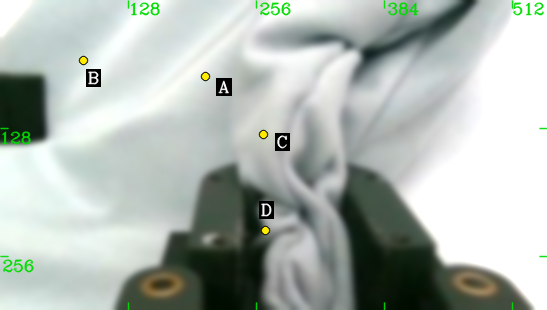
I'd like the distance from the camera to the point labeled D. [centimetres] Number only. 8.5
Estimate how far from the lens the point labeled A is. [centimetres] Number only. 12.5
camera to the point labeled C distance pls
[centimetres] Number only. 8.8
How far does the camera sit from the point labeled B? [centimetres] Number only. 16.7
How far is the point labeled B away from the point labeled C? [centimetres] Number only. 10.5
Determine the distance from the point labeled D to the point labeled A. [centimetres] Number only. 5.4
